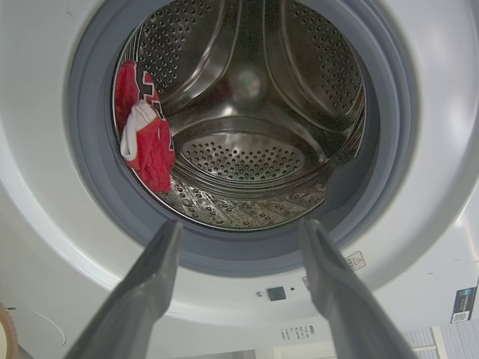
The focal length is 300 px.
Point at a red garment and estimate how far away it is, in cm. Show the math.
Pixel: (143, 125)
Edge pixels: (132, 61), (153, 191)
Apparent size = sqrt((153 - 132)**2 + (191 - 61)**2) = 132 px
Real size ~ 18.5 cm
Distance from the camera = focal length * real size / apparent size = 300 * 18.5 / 132 = 42.0 cm
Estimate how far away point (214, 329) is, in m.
0.438
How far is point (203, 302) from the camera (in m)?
0.436
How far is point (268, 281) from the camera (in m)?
0.412
